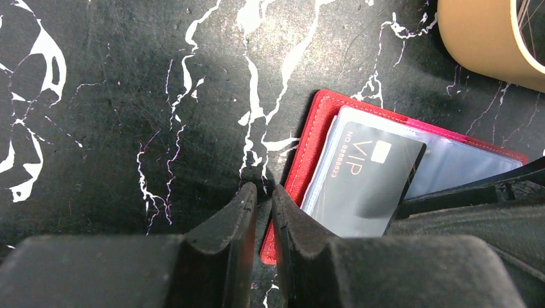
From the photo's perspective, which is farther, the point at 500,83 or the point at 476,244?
the point at 500,83

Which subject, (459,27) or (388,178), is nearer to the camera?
(459,27)

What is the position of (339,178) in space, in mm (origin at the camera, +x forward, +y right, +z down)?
(154, 40, 12)

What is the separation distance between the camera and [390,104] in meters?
0.153

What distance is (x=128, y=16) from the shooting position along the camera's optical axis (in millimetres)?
115

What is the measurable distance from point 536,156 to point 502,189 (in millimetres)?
77

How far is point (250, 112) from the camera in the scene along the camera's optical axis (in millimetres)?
138

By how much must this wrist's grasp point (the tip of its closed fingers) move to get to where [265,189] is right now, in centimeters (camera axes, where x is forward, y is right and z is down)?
(0.3, 0.1, 0.0)

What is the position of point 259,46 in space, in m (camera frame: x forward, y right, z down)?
(0.129, -0.004, -0.051)

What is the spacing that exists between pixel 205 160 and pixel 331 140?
0.216 ft

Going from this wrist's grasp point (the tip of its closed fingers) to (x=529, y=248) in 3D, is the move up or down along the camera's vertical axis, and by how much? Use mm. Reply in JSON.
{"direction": "down", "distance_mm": 18}

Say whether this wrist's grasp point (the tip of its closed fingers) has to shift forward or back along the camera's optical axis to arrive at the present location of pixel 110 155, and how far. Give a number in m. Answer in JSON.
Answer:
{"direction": "back", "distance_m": 0.019}

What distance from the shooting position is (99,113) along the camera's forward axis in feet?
0.406

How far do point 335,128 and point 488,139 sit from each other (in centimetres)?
10.9

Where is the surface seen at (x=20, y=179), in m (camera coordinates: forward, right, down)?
(0.125, -0.113, 0.010)

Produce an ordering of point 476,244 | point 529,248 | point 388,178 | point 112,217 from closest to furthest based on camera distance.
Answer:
point 476,244 → point 529,248 → point 112,217 → point 388,178

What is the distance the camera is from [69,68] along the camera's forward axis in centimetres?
11.6

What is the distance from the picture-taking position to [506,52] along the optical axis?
11.3cm

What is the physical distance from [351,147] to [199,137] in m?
0.080

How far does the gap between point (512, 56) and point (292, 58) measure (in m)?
0.091

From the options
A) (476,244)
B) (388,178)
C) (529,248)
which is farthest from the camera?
(388,178)

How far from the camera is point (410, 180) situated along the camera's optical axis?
0.165m

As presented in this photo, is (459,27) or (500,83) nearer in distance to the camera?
(459,27)

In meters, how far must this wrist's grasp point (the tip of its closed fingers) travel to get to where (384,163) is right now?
0.070

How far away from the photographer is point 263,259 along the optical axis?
0.542 feet

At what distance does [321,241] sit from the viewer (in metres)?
0.074

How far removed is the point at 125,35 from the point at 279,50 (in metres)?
0.068
